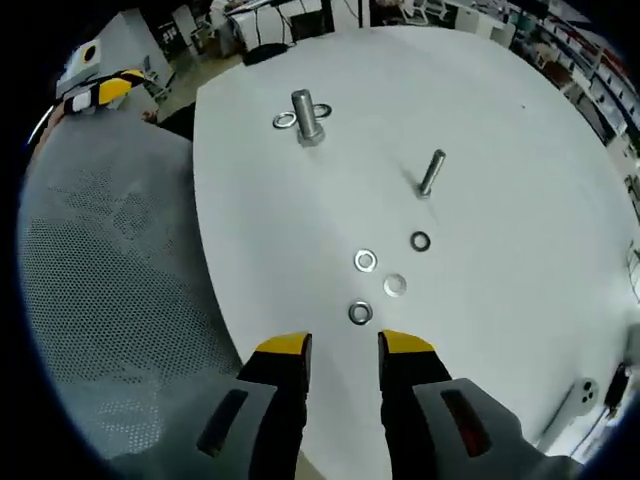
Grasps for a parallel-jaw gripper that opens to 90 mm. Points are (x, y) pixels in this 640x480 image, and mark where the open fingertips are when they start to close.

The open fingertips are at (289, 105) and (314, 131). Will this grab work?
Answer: Yes

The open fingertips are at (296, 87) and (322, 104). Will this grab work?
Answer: No

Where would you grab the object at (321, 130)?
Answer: [[286, 121], [324, 111]]

